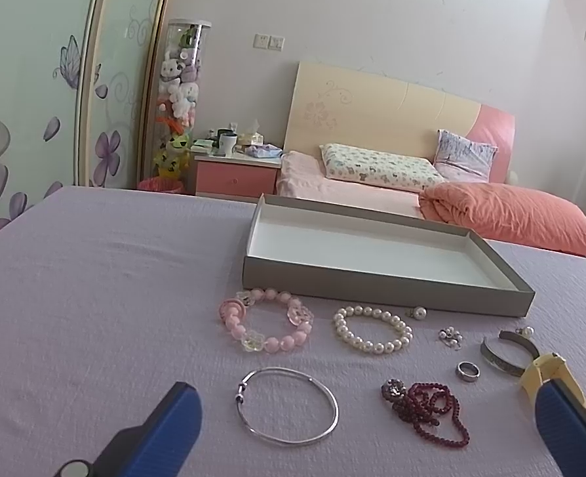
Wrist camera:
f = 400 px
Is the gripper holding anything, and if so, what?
No, it isn't holding anything.
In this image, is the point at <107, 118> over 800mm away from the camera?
yes
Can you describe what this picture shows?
A gripper with blue-tipped fingers faces a light purple surface with bracelets, a ring, a dark red beaded piece and an open grey box with a white inside, with a bed, a nightstand and a clear column of stuffed toys behind.
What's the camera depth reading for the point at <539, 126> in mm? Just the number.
2426
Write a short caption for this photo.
Bracelets and other small pieces of jewelry are laid out beside an open box in a bedroom.
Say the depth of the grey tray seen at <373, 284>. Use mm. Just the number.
387
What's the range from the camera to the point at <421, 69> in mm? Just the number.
2276
